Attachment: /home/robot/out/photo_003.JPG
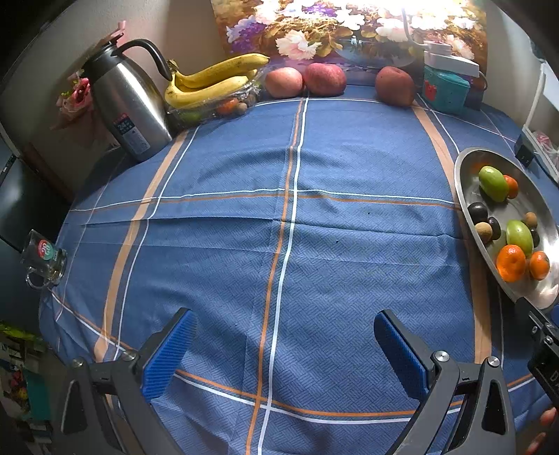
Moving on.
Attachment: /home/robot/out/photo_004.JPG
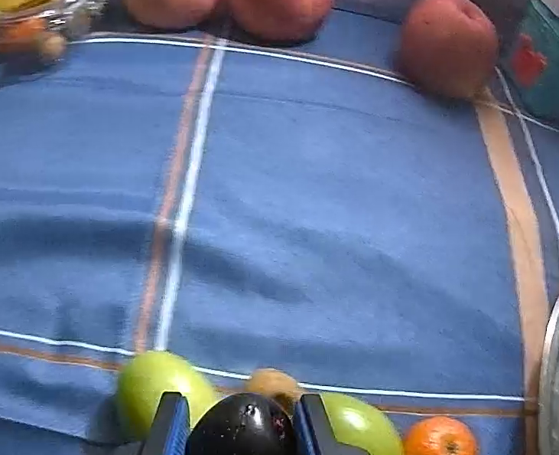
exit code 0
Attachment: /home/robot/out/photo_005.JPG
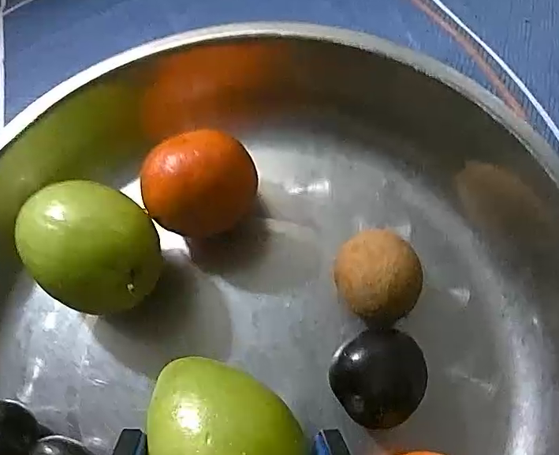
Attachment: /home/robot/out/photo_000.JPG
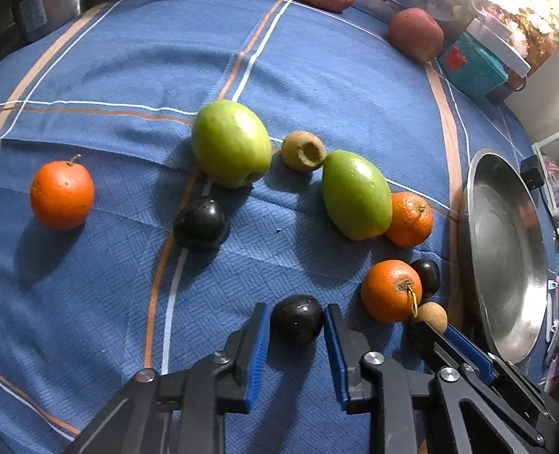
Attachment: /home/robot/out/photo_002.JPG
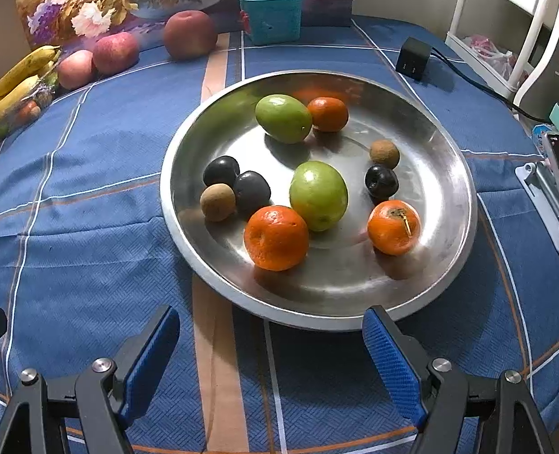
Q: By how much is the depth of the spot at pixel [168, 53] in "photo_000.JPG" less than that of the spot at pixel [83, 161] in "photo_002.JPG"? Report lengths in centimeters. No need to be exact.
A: 8cm
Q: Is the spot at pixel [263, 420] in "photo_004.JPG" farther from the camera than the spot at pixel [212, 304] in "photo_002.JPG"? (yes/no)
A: no
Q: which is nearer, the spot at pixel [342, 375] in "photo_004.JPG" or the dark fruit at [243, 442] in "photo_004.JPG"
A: the dark fruit at [243, 442] in "photo_004.JPG"
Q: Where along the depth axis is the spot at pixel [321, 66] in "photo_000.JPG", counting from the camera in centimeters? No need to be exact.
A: 18cm
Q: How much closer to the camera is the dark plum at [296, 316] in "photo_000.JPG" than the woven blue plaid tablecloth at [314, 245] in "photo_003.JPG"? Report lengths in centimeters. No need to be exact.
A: 8cm
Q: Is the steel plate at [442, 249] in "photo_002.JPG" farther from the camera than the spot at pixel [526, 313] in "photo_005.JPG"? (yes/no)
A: yes
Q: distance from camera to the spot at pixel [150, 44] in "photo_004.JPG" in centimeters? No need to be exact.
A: 30cm
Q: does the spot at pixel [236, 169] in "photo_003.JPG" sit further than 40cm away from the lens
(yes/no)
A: no
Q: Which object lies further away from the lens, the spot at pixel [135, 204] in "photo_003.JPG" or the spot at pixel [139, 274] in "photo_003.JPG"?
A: the spot at pixel [135, 204] in "photo_003.JPG"
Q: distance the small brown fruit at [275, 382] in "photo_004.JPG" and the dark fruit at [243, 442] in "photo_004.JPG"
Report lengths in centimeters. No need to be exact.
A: 8cm
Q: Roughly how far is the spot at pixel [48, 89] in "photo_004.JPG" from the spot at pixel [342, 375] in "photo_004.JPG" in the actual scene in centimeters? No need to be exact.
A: 24cm
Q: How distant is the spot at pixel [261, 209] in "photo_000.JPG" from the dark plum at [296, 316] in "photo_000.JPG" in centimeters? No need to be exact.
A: 6cm
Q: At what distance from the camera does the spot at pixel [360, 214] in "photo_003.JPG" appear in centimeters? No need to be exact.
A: 20cm
